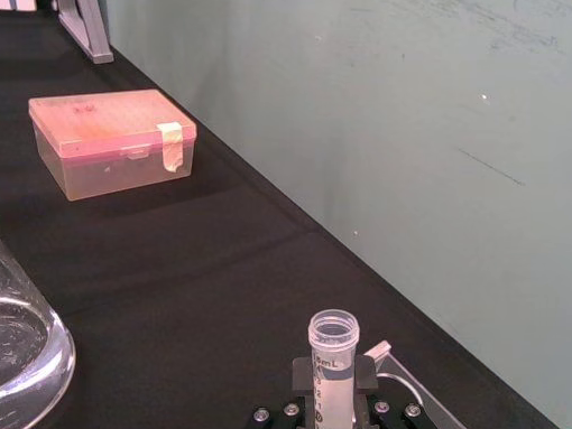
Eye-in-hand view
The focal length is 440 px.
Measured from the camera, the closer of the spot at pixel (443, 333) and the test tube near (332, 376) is the test tube near (332, 376).
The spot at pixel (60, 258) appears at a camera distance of 12.8 inches.
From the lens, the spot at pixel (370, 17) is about 28.1 inches away.
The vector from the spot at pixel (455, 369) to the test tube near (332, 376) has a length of 8.0 inches.
